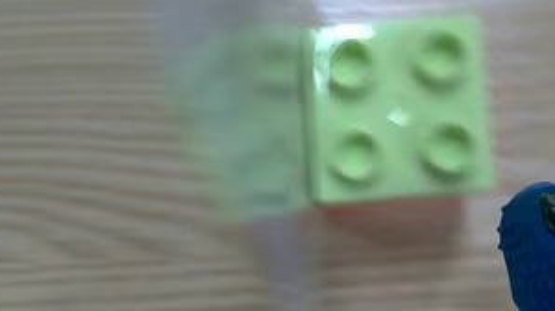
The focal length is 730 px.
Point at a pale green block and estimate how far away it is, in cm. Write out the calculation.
Pixel: (396, 89)
Edge pixels: (390, 23), (403, 196)
Span in pixels = sqrt((403 - 390)^2 + (196 - 23)^2) = 173 px
Physical span: about 3.3 cm
Distance = focal length * physical span / span in pixels = 730 * 3.3 / 173 = 13.9 cm
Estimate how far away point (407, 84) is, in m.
0.137
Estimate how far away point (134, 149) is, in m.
0.182
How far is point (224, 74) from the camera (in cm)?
18.2
